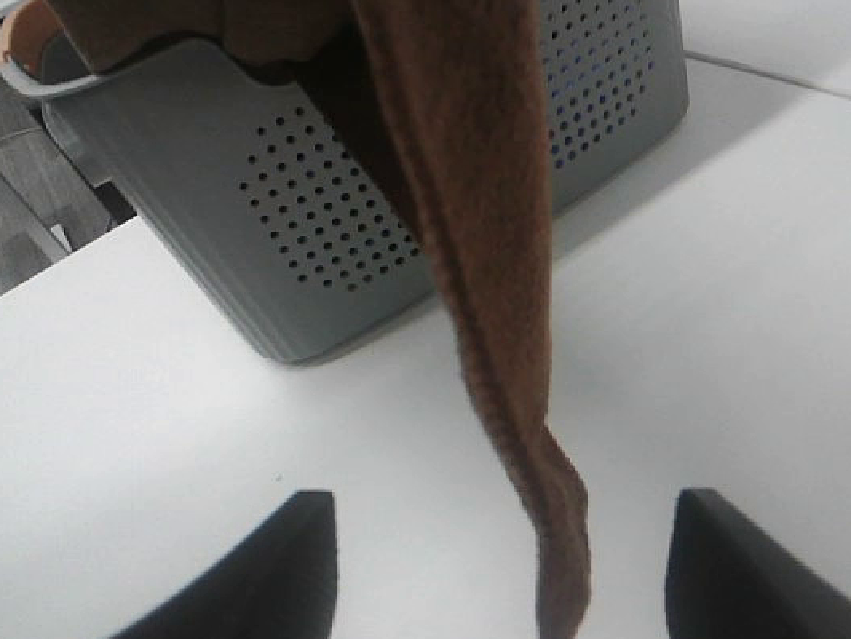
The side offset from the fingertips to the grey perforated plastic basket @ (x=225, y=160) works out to 11.4 cm to the left.
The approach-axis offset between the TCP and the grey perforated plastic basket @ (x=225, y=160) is 25.3 cm.
